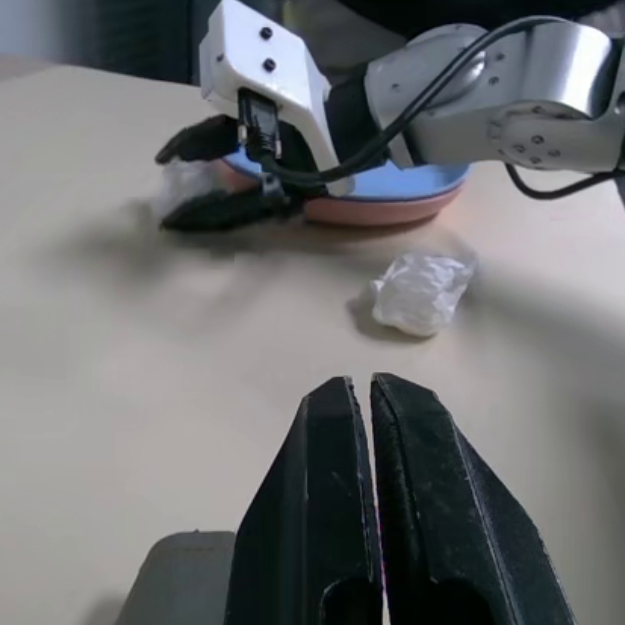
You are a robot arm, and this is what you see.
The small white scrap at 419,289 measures 5 centimeters across.
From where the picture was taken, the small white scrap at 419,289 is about 30 centimeters away.
